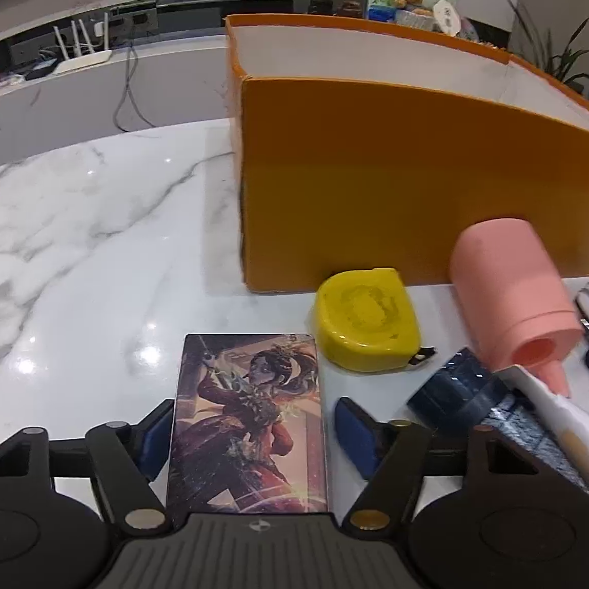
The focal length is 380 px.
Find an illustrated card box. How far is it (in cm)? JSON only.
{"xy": [247, 431], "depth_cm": 12.6}
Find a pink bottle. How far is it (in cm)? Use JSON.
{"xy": [514, 304], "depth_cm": 14.7}
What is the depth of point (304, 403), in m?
0.132
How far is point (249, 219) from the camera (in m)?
0.162
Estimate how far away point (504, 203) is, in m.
0.159
